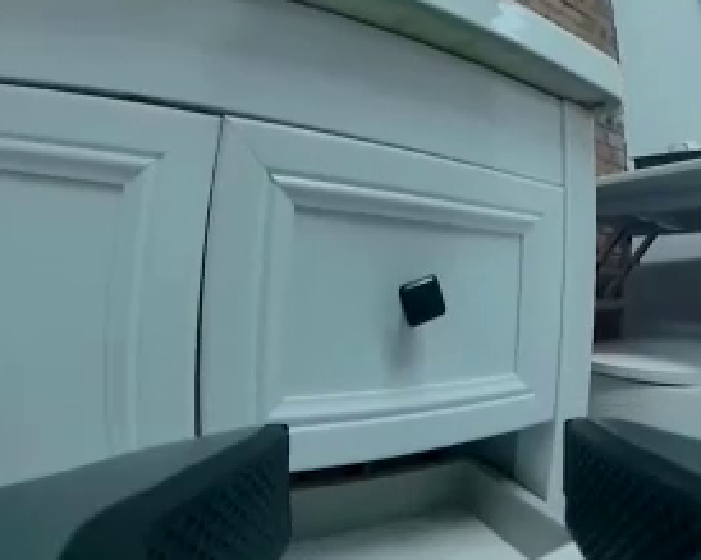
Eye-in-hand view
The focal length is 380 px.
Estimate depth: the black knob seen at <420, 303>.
9.9 inches.
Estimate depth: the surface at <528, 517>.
12.2 inches.
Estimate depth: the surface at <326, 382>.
9.9 inches.
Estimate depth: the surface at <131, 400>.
8.3 inches.
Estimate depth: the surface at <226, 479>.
2.9 inches.
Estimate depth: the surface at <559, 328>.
12.4 inches.
